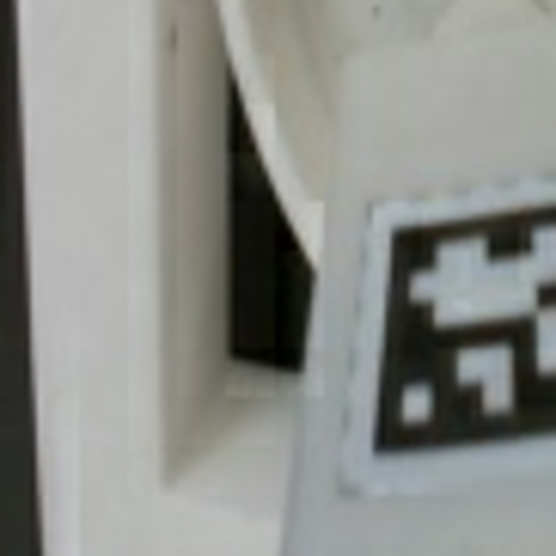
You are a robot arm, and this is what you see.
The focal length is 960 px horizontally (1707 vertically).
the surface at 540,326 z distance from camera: 8.5 cm.
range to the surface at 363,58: 11.6 cm.
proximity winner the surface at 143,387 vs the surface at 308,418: The surface at 308,418.
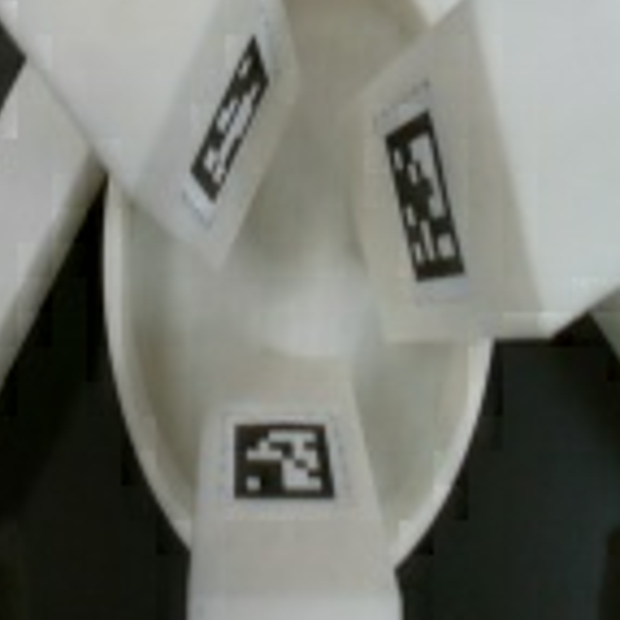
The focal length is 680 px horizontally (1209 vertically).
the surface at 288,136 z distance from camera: 19.4 cm.
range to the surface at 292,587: 11.6 cm.
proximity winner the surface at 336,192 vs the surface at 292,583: The surface at 292,583.
